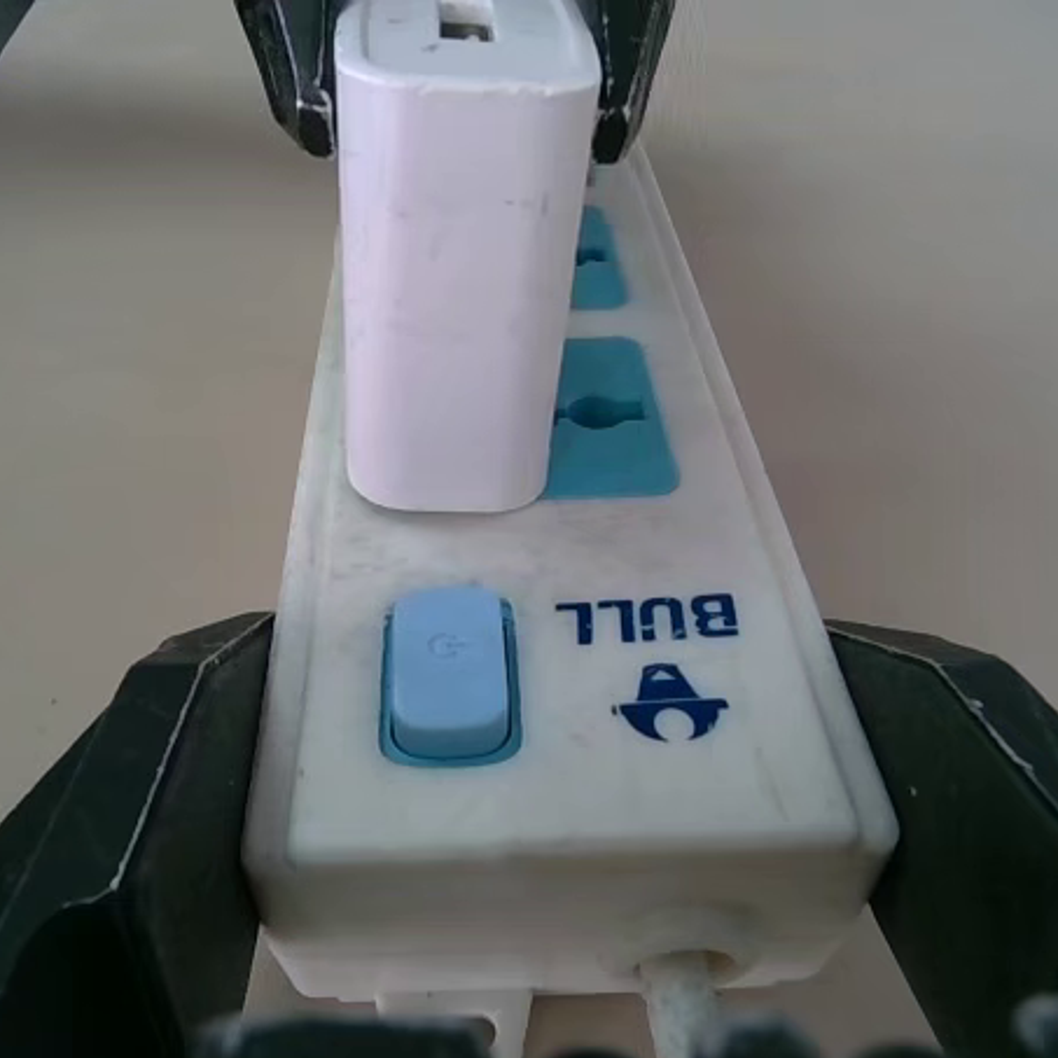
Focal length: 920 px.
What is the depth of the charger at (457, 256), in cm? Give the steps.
Real size ~ 2.2 cm
Opposite edges: (339, 256), (575, 256)
Size in pixels = 575 - 339 = 236 px
Depth = focal length * real size / size in pixels = 920 * 2.2 / 236 = 8.6 cm
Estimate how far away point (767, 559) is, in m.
0.094
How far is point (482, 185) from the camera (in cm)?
8.1
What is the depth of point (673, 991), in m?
0.078
